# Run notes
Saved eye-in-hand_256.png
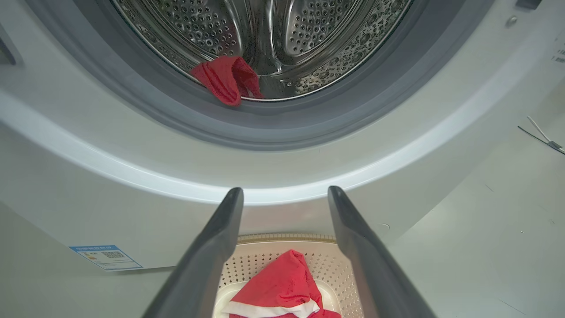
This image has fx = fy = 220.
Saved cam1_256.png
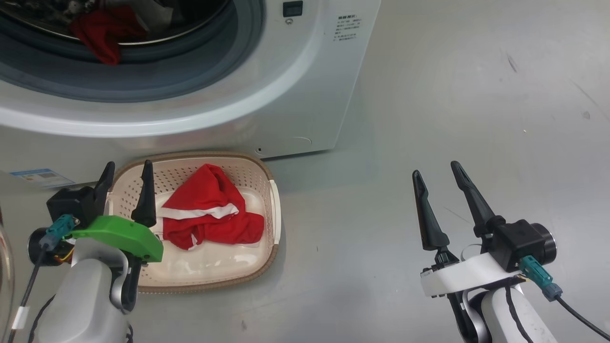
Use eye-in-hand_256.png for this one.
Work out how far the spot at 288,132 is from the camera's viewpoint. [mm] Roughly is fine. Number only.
220
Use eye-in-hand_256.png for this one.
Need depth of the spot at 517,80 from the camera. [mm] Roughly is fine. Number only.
186
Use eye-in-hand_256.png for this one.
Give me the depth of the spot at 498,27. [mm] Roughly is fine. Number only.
161
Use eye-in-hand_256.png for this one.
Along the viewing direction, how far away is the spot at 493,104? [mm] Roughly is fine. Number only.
204
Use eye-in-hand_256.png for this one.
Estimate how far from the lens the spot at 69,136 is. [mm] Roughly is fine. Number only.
180
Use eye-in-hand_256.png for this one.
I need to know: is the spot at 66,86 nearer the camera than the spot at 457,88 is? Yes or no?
Yes
